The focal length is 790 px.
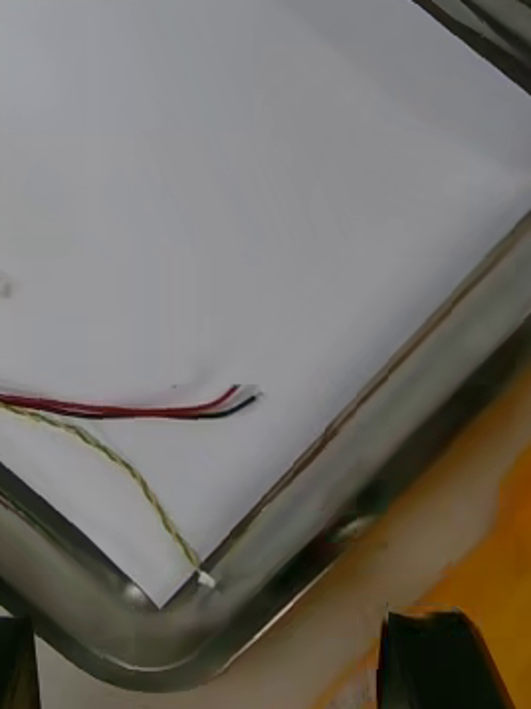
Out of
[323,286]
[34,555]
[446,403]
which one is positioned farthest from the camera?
[34,555]

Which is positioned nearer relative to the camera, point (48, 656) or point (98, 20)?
point (98, 20)

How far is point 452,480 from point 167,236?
0.407ft

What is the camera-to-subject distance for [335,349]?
0.845 ft

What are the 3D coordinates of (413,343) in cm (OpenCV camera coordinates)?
(4.6, -0.4, 25.2)

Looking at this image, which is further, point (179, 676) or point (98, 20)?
point (179, 676)

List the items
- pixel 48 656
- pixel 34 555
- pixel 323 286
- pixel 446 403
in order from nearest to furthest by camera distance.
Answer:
pixel 446 403
pixel 323 286
pixel 34 555
pixel 48 656

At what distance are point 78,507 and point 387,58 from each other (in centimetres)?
18.8

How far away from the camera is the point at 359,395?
26.1cm

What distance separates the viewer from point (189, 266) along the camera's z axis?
255 mm

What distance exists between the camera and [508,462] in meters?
0.266

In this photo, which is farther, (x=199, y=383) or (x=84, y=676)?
(x=84, y=676)

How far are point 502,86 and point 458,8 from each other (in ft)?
0.085

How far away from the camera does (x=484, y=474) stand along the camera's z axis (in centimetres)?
26.8

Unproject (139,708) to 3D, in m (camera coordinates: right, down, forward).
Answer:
(-0.049, 0.136, 0.318)

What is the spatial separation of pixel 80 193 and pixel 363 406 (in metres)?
0.116

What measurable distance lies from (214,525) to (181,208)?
0.112 metres

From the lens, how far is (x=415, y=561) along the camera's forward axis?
0.282 metres

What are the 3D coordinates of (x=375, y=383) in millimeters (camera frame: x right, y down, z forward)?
(35, 9, 259)

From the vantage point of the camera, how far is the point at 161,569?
290 mm

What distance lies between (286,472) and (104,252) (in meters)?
0.096

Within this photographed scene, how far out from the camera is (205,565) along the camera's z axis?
11.25 inches

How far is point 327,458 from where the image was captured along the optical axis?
0.860 ft
